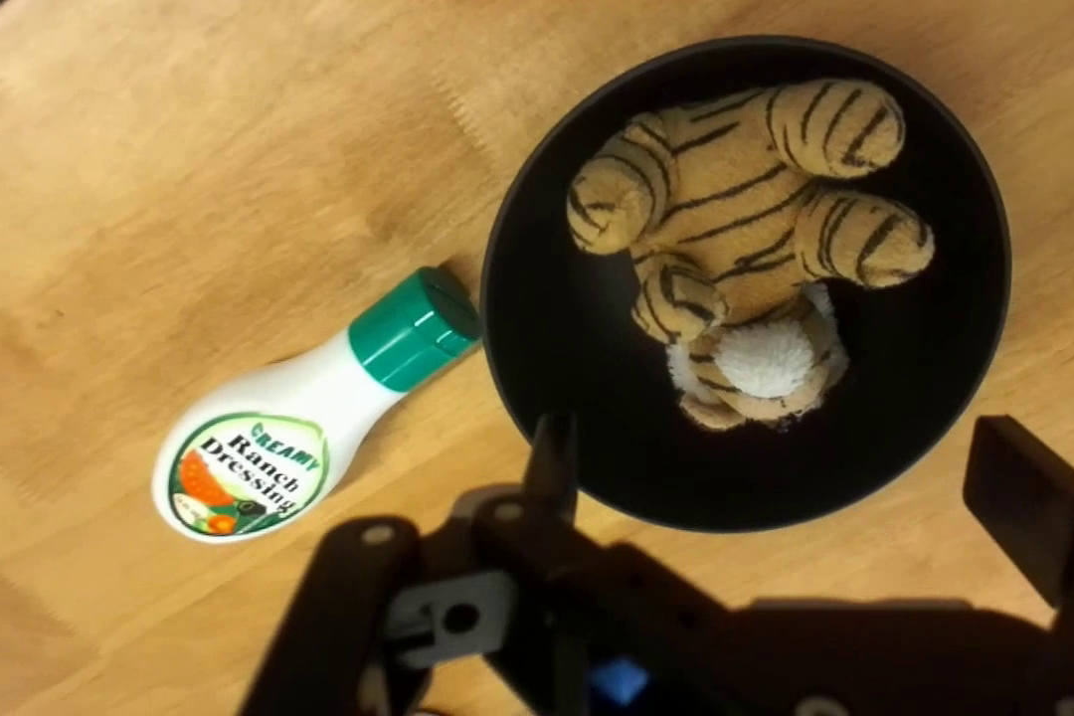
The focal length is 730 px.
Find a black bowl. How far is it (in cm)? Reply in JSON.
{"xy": [551, 349], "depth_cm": 27.9}
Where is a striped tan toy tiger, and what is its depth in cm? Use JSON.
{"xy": [735, 219], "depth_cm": 23.0}
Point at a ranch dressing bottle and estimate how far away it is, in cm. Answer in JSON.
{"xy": [273, 448], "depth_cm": 28.1}
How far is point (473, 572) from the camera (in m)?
0.111
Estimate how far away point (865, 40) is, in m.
0.261
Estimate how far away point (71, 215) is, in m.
0.284
